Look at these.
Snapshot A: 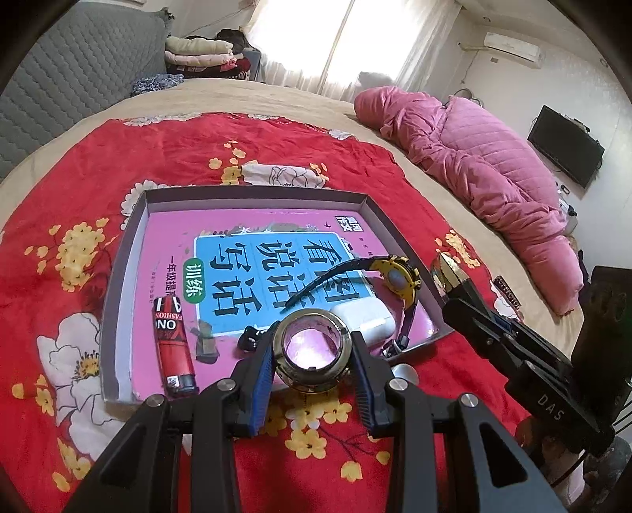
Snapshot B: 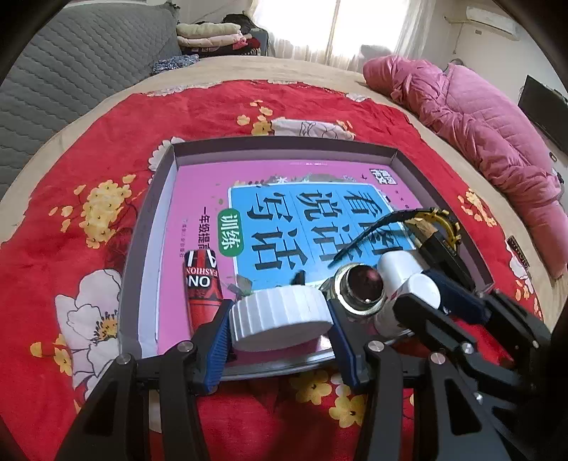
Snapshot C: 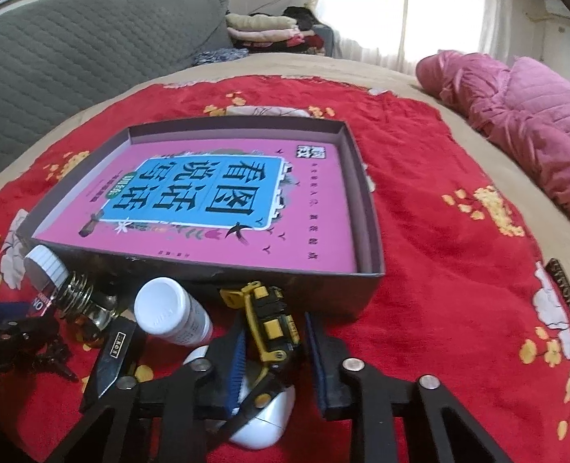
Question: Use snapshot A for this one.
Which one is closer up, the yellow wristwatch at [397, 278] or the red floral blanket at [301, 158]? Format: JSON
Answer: {"value": "yellow wristwatch"}

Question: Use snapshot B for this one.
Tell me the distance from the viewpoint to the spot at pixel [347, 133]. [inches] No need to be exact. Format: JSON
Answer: {"value_in": 12}

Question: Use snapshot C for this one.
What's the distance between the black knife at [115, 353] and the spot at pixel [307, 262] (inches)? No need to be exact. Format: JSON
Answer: {"value_in": 5}

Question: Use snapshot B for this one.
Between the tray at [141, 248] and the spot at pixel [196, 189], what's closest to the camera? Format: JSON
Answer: {"value": "tray at [141, 248]"}

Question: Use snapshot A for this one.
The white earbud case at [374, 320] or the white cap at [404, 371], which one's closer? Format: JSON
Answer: {"value": "white cap"}

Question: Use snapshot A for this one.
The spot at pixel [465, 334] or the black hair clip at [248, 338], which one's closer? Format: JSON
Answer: {"value": "spot at pixel [465, 334]"}

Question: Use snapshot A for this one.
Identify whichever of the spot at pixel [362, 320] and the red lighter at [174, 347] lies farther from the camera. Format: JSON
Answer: {"value": "spot at pixel [362, 320]"}

